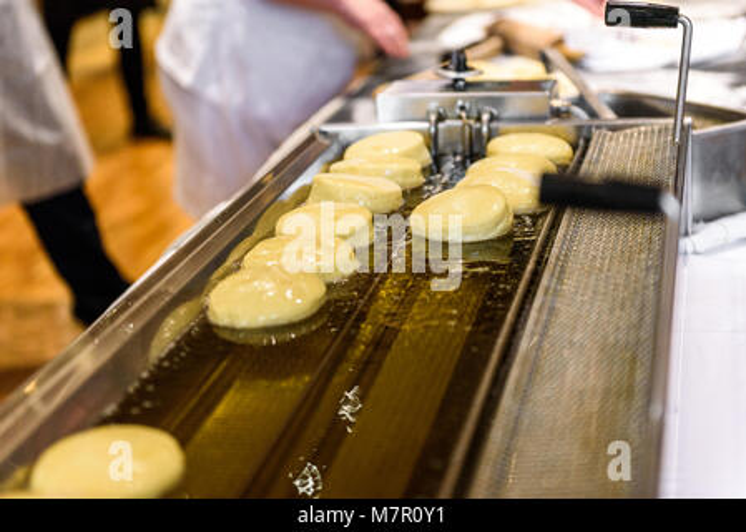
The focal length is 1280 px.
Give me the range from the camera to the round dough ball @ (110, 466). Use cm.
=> About 75.7 centimetres.
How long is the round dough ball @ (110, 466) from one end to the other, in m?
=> About 0.090 metres.
